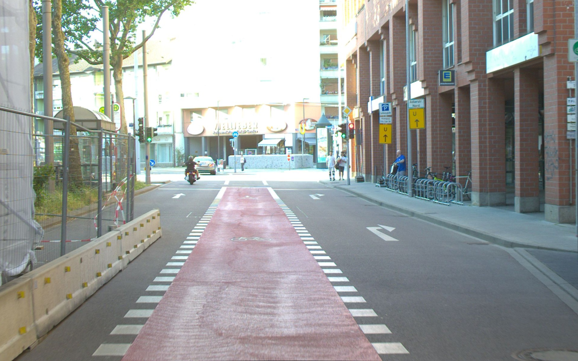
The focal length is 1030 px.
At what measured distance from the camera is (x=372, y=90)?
5756 cm

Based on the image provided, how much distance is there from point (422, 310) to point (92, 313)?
339 centimetres

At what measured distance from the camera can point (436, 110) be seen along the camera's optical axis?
3717cm

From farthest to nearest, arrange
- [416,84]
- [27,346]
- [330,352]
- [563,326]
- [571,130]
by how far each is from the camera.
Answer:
[416,84], [571,130], [563,326], [330,352], [27,346]

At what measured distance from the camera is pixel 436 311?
10610 mm

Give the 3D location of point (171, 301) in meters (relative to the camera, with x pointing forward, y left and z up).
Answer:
(11.35, 1.28, -1.36)

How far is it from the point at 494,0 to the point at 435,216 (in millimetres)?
6910

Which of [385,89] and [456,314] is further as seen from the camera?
[385,89]

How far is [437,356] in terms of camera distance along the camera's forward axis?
8.14 metres

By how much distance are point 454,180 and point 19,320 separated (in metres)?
25.6

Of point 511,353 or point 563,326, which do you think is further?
point 563,326

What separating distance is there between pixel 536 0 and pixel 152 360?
20162mm

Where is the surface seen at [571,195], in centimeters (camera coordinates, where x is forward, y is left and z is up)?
(2205, -608, -40)

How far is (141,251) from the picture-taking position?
15.1 meters

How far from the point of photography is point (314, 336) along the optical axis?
909 cm

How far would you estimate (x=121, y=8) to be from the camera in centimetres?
4710

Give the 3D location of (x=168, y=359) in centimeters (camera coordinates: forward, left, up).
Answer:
(808, 93, -143)

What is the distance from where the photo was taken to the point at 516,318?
1013 centimetres

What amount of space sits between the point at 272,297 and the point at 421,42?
111 feet

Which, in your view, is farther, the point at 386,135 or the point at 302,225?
the point at 386,135

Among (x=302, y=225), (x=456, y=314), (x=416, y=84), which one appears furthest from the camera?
(x=416, y=84)

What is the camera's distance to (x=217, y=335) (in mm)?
9193

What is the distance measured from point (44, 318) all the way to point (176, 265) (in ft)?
21.5
